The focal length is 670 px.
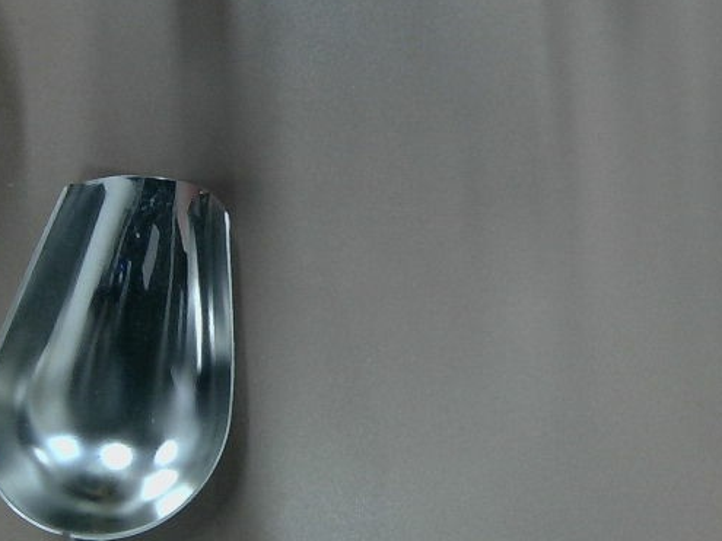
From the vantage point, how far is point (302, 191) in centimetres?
30.1

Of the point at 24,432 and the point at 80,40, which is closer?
the point at 24,432

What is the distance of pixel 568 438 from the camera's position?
1.005 ft

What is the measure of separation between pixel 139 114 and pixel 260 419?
0.14m

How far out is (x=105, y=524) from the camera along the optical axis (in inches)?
10.10

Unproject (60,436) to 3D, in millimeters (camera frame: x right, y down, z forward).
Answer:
(-117, 65, 261)

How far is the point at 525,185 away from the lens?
0.30 m

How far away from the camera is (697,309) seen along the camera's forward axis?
1.009ft

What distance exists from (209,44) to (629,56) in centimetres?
18.7

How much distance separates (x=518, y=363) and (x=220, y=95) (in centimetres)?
17.9

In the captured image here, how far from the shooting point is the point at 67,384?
0.26m

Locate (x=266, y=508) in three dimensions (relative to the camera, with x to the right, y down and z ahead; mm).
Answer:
(-43, 107, 301)

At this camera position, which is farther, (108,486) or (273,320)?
(273,320)

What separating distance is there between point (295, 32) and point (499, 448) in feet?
0.68

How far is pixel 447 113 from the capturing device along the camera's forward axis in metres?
0.30

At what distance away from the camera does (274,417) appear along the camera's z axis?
30.1cm

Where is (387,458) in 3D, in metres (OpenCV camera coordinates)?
(0.012, 0.085, 0.303)

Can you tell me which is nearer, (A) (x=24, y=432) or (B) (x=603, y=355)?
(A) (x=24, y=432)

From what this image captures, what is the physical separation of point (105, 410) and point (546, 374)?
0.19 metres

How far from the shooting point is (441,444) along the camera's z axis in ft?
1.00

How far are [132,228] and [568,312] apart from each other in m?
0.19
